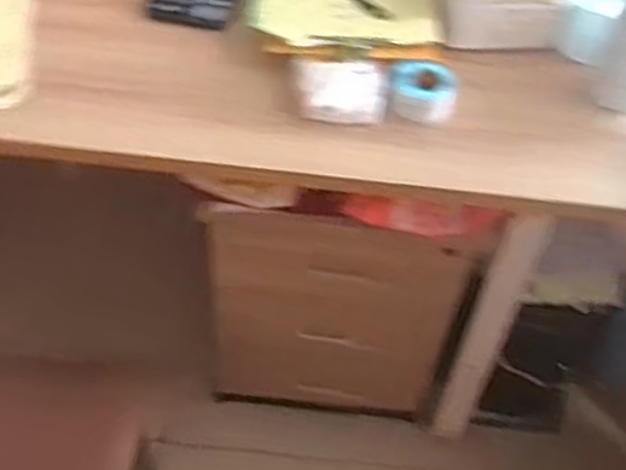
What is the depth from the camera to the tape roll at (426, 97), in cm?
99.2
